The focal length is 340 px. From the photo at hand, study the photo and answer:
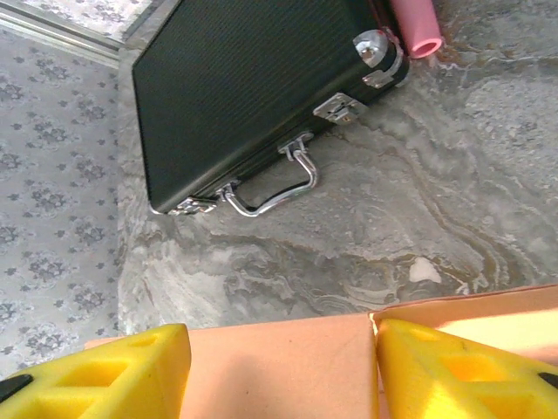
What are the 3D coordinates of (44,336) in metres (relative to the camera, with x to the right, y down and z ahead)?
(-0.374, 0.201, 0.535)

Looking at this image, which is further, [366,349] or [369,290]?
[369,290]

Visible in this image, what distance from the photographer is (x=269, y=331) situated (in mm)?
100

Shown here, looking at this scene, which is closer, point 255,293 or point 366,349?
point 366,349

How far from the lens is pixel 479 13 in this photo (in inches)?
8.69

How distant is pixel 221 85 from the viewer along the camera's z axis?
30.0cm

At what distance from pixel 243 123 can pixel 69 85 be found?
0.51m

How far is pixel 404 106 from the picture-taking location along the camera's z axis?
253 millimetres

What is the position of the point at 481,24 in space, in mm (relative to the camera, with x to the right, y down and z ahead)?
(131, -121, 220)

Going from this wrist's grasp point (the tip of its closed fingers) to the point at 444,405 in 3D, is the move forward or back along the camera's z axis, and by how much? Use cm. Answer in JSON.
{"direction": "back", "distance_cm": 3.5}

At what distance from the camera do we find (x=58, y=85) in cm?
60.2

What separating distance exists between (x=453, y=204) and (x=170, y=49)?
321 mm

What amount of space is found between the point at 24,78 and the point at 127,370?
687 millimetres

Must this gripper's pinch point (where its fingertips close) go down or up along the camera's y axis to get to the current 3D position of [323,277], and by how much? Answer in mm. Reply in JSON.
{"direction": "down", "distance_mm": 23}

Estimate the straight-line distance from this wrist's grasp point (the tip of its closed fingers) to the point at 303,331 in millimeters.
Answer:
6

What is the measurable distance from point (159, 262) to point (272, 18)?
1.193 feet

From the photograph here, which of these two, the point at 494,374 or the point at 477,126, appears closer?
the point at 494,374

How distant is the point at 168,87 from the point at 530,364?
37.8 centimetres

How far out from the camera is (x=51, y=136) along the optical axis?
1.914ft

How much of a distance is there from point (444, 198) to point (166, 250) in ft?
1.23

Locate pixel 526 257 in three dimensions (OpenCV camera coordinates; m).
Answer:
(0.144, 0.028, 0.198)

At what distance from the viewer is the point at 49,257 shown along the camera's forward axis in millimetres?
556

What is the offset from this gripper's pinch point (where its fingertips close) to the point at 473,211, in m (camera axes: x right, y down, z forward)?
(0.124, -0.034, 0.124)

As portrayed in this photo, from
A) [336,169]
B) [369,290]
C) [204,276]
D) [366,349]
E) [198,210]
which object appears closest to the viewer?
[366,349]

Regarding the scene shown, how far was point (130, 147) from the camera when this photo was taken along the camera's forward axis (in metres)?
0.58

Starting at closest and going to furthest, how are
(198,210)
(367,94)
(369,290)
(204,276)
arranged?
(367,94)
(369,290)
(198,210)
(204,276)

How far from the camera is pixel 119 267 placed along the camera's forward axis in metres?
0.58
